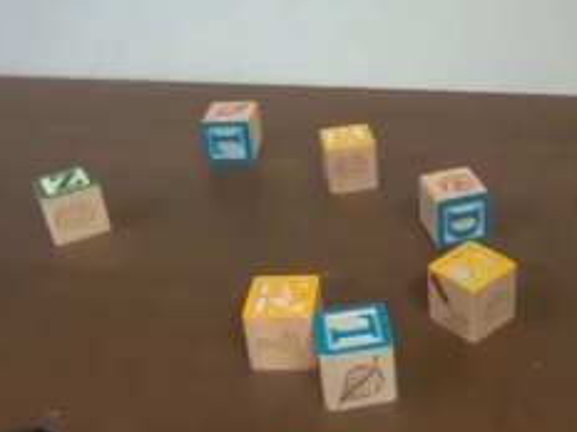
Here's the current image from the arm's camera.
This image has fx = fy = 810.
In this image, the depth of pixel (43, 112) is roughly 653 mm.
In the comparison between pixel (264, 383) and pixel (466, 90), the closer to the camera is pixel (264, 383).
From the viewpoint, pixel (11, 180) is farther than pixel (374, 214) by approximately 89 mm.
